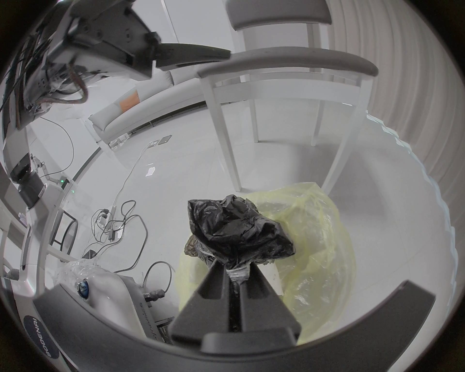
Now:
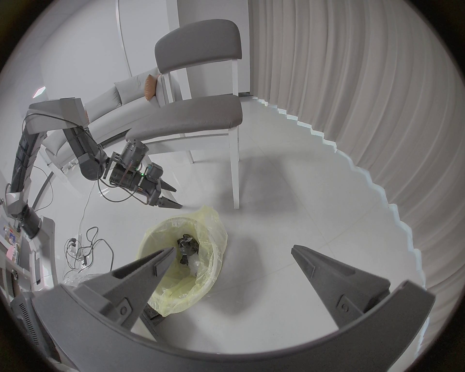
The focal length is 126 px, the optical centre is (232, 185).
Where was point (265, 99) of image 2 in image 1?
hidden
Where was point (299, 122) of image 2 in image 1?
[369, 116]
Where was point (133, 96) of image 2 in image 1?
[185, 77]
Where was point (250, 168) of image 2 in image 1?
[329, 156]
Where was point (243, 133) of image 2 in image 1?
[312, 118]
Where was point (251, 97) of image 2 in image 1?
hidden
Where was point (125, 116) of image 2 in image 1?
[178, 95]
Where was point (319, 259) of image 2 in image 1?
on the gripper
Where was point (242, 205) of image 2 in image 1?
hidden
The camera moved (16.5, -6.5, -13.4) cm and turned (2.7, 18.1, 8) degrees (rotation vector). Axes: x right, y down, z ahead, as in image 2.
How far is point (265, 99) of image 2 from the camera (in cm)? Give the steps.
Same point in image 1: hidden, so can't triangulate
Depth: about 173.9 cm
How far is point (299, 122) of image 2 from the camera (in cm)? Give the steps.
Same point in image 1: (369, 116)
Lens distortion: too large to triangulate
Depth: about 126.0 cm
